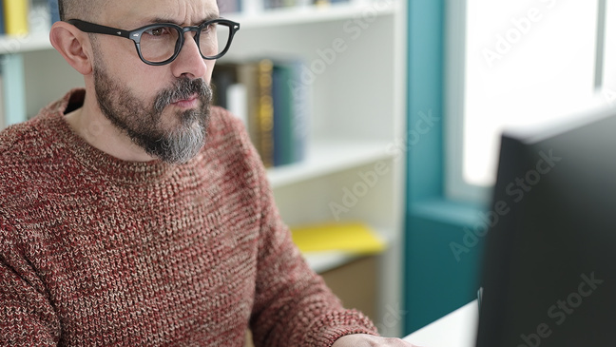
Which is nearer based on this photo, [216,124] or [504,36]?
[216,124]

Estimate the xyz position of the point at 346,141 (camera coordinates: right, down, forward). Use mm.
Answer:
(124, -105, 2745)

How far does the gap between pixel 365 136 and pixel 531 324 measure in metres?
2.11

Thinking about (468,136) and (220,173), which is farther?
(468,136)

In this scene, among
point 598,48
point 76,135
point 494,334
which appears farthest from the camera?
point 598,48

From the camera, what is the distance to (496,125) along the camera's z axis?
2747 millimetres

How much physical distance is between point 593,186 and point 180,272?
809 mm

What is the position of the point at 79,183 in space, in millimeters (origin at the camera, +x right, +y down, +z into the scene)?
(-335, 15, 1234)

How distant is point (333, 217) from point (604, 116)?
2.27 metres

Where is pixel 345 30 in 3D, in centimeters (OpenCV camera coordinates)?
(12, -45, 268)

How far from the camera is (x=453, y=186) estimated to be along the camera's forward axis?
287 cm

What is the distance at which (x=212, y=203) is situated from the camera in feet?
4.59

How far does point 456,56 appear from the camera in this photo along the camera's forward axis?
2.78 meters

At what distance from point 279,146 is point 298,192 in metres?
0.39

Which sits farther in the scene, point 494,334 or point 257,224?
point 257,224

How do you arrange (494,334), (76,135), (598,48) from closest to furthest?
(494,334), (76,135), (598,48)

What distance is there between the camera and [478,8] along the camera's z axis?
2710 millimetres

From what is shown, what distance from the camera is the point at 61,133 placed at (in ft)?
4.13

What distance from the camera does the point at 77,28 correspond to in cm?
125

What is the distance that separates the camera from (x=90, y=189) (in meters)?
1.24

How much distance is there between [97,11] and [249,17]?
3.16 feet

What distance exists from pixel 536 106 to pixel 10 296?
1929 mm

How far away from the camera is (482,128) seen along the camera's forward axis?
2779mm
